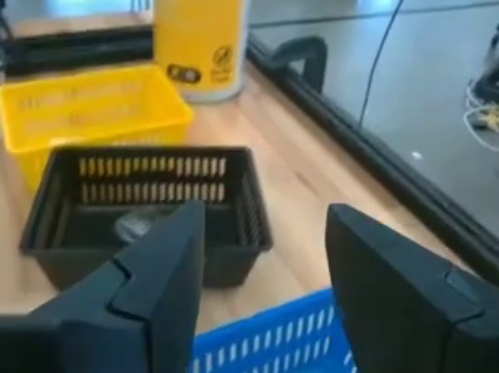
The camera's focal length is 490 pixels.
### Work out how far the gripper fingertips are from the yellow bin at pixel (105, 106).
16.1 inches.

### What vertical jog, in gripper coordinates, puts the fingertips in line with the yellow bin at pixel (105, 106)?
3.4 inches down.

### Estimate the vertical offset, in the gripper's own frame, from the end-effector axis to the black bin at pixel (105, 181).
4.5 inches down.

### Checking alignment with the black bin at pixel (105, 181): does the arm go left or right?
Left.

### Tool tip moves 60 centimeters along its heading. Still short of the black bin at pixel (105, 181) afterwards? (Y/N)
N.

